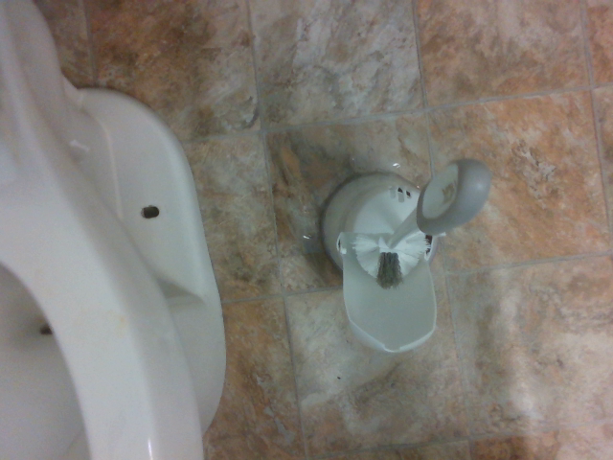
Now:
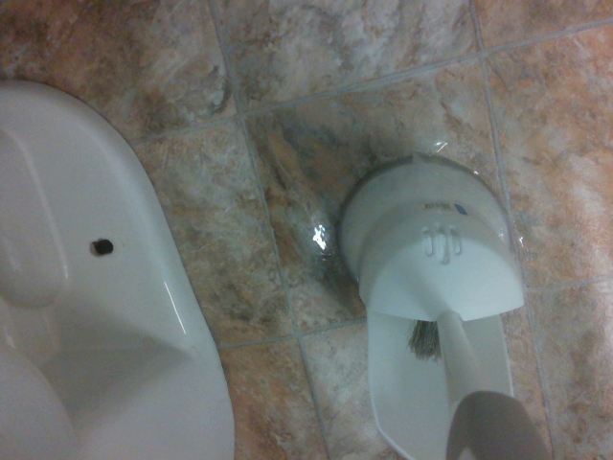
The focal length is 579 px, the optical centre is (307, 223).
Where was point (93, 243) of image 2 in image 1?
[144, 209]
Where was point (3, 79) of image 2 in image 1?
[97, 86]
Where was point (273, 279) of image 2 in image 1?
[270, 250]
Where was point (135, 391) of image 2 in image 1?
[170, 306]
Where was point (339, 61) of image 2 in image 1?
[334, 103]
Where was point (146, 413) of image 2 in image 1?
[176, 321]
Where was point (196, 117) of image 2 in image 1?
[232, 128]
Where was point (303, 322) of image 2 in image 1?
[288, 285]
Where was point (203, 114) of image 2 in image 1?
[237, 127]
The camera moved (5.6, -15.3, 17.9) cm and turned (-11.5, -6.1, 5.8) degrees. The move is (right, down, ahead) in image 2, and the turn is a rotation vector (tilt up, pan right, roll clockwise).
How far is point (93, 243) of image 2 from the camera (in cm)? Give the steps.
Match in image 1: (144, 209)
Lens distortion: small
Without the rotation = (144, 209) rotated by (11.5, 6.1, -5.8) degrees = (200, 106)
Disparity in y = 106 − 243 = -137 px
Pixels from centre = 106 − 223 = -117 px
Depth = (focal length × move down − pixels from centre × move ahead) / disparity = (579 × (-15.3) − (-117) × 17.9) / (-137) = (-8858.7 − (-2094.3)) / (-137) = -6764.4 / (-137) = 49.4 cm
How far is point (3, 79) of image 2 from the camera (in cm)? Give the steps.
Match in image 1: (97, 86)
Lens distortion: small
Without the rotation = (97, 86) rotated by (11.5, 6.1, -5.8) degrees = (134, -17)
Disparity in x = 134 − 3 = 131 px
Pixels from centre = 134 − 307 = -173 px
Depth = (focal length × move right − pixels from centre × move ahead) / disparity = (579 × 5.6 − (-173) × 17.9) / 131 = (3242.4 − (-3096.7)) / 131 = 6339.1 / 131 = 48.4 cm
